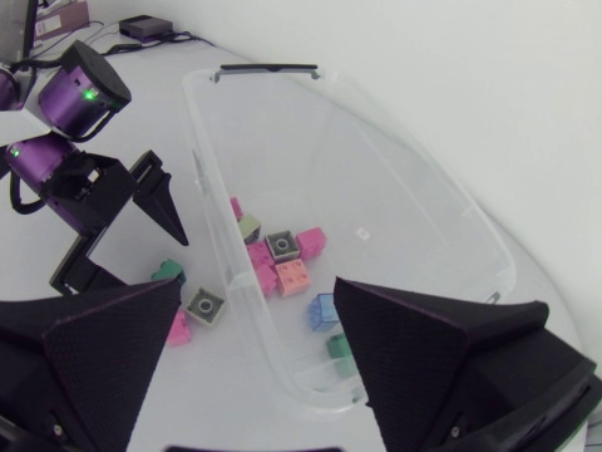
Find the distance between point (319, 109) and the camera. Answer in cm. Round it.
31
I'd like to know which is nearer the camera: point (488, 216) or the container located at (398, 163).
container located at (398, 163)
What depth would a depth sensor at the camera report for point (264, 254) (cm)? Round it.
31
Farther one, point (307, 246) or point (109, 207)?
point (307, 246)
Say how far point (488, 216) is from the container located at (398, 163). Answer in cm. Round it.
38
